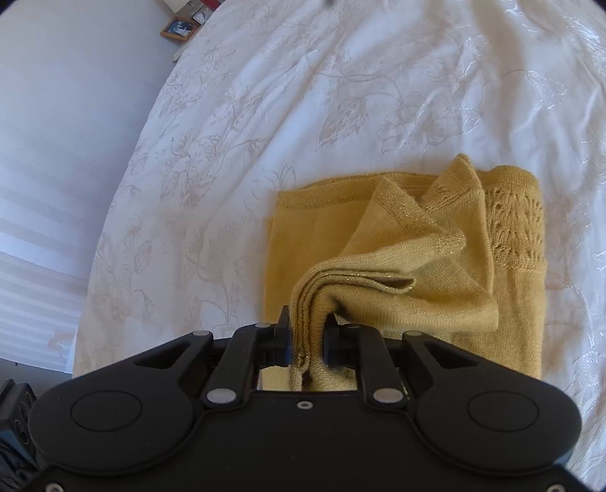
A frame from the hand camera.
1. i need the depth for pixel (181, 88)
(in mm)
around 518 mm
2. What is the direct line distance between pixel (471, 311) and pixel (152, 110) in mm?
around 752 mm
3. How far off is pixel (342, 95) from whoever took this picture in mm?
around 259 mm
4. Camera distance of pixel (535, 228) in mm?
around 121 mm
